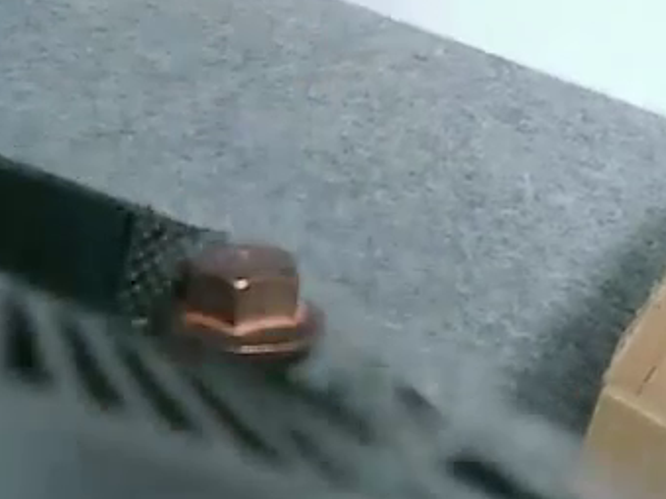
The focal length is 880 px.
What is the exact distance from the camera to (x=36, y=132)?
39.9 cm

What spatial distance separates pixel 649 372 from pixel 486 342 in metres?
0.054

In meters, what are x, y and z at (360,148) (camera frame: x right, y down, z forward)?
(0.013, -0.048, 0.418)

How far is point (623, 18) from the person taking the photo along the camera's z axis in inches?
18.27

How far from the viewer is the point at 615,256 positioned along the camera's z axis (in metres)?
0.371

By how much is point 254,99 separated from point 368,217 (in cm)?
10.9

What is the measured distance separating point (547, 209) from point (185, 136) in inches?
6.59

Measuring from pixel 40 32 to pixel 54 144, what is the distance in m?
0.121

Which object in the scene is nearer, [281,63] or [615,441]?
[615,441]

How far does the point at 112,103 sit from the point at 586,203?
0.228 m

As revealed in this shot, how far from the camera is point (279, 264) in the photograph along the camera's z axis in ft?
0.381

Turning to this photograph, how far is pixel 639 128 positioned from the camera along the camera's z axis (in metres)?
0.460

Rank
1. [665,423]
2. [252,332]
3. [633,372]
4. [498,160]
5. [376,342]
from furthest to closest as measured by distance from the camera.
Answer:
[498,160] > [376,342] > [633,372] > [665,423] > [252,332]

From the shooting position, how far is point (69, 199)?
0.417 ft

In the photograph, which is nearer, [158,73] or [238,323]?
[238,323]

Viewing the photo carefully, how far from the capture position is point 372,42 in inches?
20.21

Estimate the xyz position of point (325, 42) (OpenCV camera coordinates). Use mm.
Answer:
(-4, -120, 507)

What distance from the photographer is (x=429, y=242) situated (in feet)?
1.196

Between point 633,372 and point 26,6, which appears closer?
point 633,372

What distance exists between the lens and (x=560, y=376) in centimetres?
31.3

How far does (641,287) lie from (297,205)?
0.141 metres

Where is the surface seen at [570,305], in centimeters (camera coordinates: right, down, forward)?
(9.0, 2.1, 34.3)

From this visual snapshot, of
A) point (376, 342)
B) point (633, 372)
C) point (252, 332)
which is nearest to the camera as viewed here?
point (252, 332)
